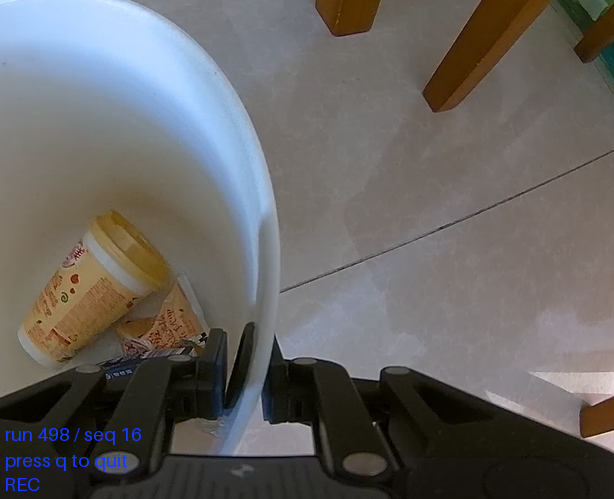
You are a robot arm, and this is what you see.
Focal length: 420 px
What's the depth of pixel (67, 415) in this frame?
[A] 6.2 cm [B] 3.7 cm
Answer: A
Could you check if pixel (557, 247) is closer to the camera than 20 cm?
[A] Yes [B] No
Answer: B
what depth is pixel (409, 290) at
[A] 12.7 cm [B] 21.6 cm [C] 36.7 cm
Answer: C
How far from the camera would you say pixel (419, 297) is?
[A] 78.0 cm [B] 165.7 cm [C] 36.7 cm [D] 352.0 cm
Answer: C
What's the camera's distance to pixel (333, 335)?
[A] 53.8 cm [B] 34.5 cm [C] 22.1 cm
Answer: B
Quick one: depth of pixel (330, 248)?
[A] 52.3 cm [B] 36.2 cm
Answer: B
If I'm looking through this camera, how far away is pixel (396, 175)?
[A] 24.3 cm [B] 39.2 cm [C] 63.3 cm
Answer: B
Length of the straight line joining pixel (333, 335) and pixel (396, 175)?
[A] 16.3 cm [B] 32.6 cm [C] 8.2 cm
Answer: A
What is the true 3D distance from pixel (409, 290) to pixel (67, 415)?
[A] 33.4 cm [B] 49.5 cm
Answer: A
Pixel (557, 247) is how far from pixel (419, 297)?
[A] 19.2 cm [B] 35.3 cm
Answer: A
